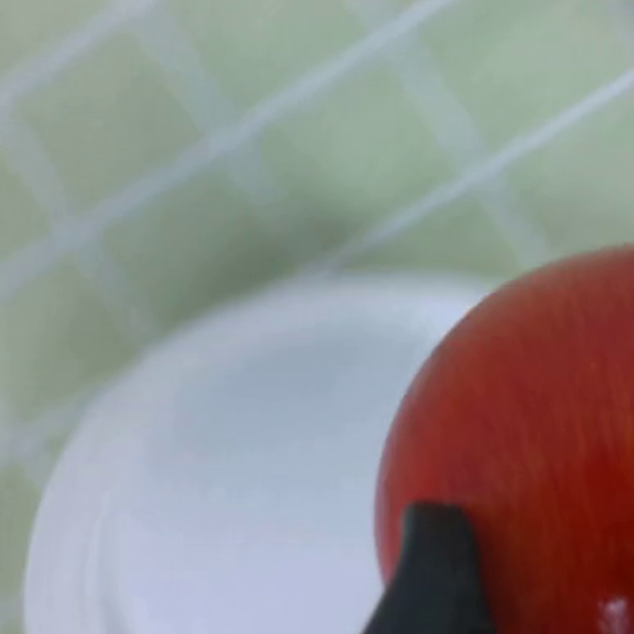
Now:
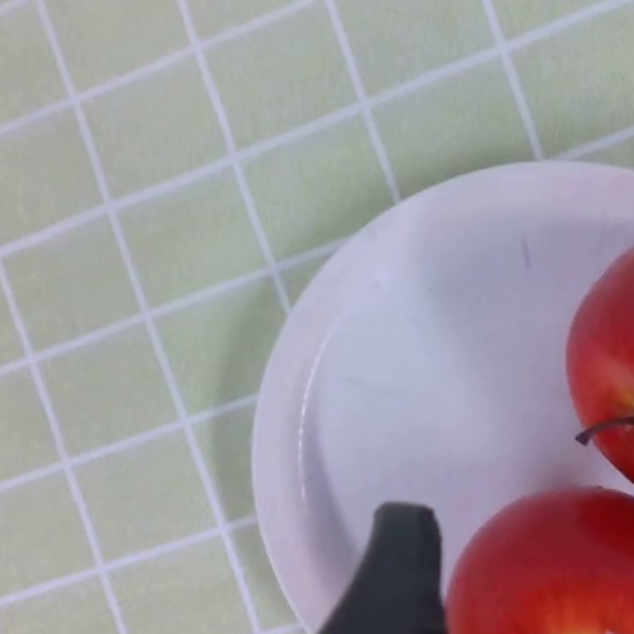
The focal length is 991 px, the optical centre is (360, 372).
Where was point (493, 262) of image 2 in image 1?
[277, 396]
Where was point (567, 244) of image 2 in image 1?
[361, 361]
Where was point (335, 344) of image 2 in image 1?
[106, 528]
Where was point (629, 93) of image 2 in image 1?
[401, 159]
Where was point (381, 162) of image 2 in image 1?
[116, 289]
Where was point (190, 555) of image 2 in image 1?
out of view
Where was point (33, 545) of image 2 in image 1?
out of view
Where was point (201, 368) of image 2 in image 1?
out of view
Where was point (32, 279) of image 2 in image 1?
out of view
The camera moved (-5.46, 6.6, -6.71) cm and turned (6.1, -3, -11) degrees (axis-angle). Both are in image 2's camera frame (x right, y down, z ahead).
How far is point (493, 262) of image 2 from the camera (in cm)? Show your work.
Match in image 1: (277, 396)
Lens distortion: small
Without the rotation = (277, 396) rotated by (-6.1, 3, 11) degrees = (315, 490)
Disparity in y = 490 − 262 = 228 px
Pixels from centre = 490 − 372 = 118 px
Depth = (focal length × move down − pixels from centre × move ahead) / disparity = (991 × 6.6 − 118 × (-6.71)) / 228 = (6540.6 − (-791.78)) / 228 = 7332.38 / 228 = 32.2 cm
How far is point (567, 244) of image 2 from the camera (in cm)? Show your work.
Match in image 1: (361, 361)
Lens distortion: small
Without the rotation = (361, 361) rotated by (-6.1, 3, 11) degrees = (405, 472)
Disparity in y = 472 − 244 = 228 px
Pixels from centre = 472 − 372 = 100 px
Depth = (focal length × move down − pixels from centre × move ahead) / disparity = (991 × 6.6 − 100 × (-6.71)) / 228 = (6540.6 − (-671)) / 228 = 7211.6 / 228 = 31.6 cm
